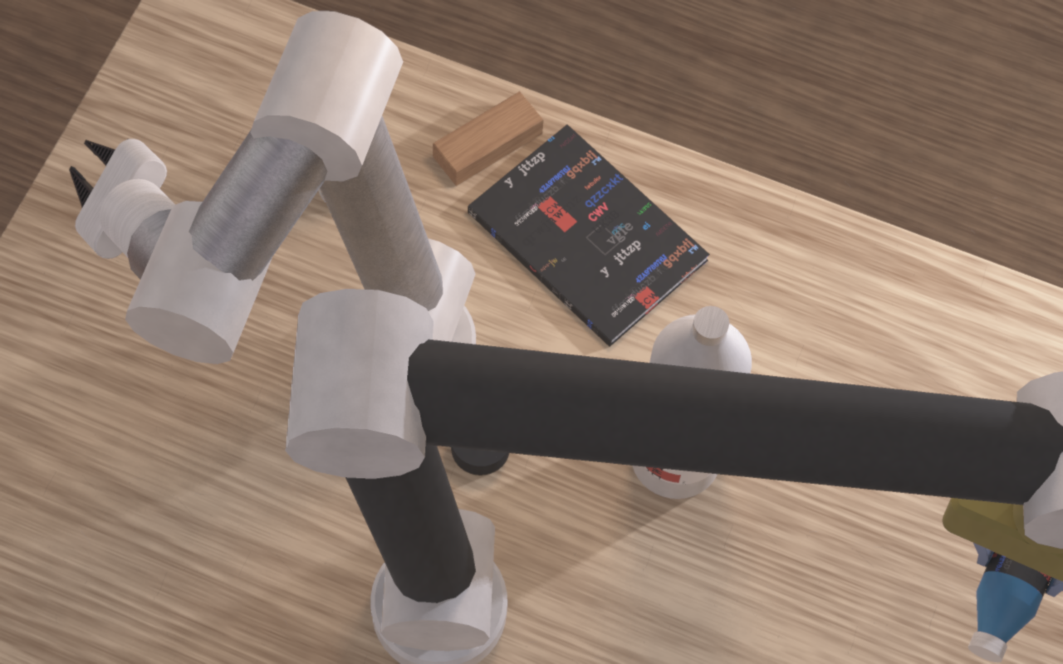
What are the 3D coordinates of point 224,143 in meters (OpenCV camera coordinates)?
(-0.318, -0.196, 2.139)

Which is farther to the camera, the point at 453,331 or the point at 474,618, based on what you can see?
the point at 453,331

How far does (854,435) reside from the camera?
4.760 feet

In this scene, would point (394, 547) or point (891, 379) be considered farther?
point (891, 379)

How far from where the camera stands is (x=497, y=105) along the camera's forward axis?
2133mm

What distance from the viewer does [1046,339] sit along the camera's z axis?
6.810 feet

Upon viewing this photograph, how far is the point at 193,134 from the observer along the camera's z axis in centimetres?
214.2

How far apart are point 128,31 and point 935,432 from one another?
1096 millimetres

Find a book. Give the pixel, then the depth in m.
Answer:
(588, 234), 2.092 m

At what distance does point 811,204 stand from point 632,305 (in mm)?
228

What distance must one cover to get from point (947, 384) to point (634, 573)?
0.373 metres

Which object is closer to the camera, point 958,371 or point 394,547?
point 394,547

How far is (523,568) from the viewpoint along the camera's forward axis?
1.957 meters

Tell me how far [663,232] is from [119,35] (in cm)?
124.8

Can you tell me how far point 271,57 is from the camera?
7.164 ft

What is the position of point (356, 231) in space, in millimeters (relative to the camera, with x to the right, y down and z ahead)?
(-150, -86, 1764)

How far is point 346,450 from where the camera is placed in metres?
1.425

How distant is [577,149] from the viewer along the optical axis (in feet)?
6.998
